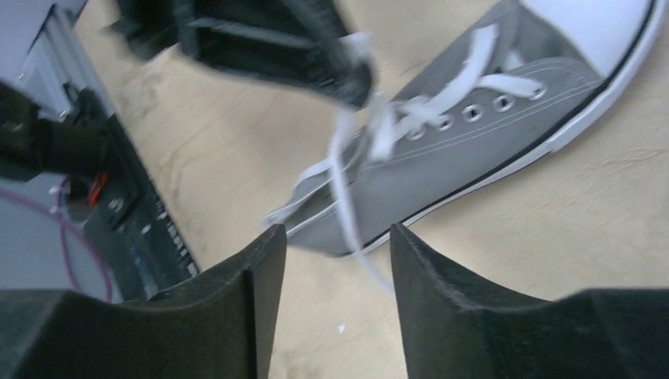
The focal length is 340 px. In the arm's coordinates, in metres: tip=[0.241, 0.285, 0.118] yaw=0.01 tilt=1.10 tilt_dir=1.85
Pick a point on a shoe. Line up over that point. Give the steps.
Shoe: pixel (473, 149)
Where the gripper would land: (409, 234)
Offset right in the picture ≈ 0.051 m
Offset up in the picture ≈ 0.045 m
Picture right, in the arm's axes = (cos(yaw), sin(yaw)) = (cos(0.01), sin(0.01)) = (1.000, 0.010)
Picture up, in the arm's axes = (-sin(yaw), cos(yaw)) = (-0.010, 1.000)
Move = offset right × picture right + offset up × picture up = 0.051 × (1.000, 0.010) + 0.045 × (-0.010, 1.000) = (0.051, 0.046) m
New position = tip + move = (0.241, 0.285) + (0.051, 0.046) = (0.292, 0.331) m
Length of the move = √(0.051² + 0.046²) = 0.069 m
Lined up before moving (within 0.02 m)? 0.069 ≥ 0.02, so no
